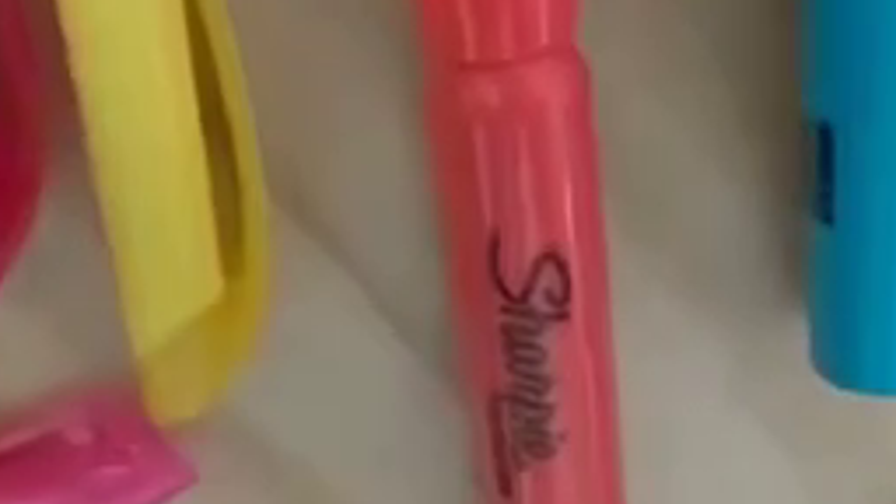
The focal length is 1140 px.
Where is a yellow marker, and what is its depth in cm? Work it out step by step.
Position in the image: (141, 64)
Edge pixels: (76, 90), (240, 55)
Span in the image = √((240 - 76)² + (90 - 55)²) = 168 px
Actual span ≈ 1.6 cm
Depth = focal length × actual span / span in the image = 1140 × 1.6 / 168 = 10.9 cm
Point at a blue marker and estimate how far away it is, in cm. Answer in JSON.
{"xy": [894, 64], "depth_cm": 11.1}
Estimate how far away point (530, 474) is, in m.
0.130
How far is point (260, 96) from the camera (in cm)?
11.8
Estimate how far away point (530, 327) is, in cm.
12.0
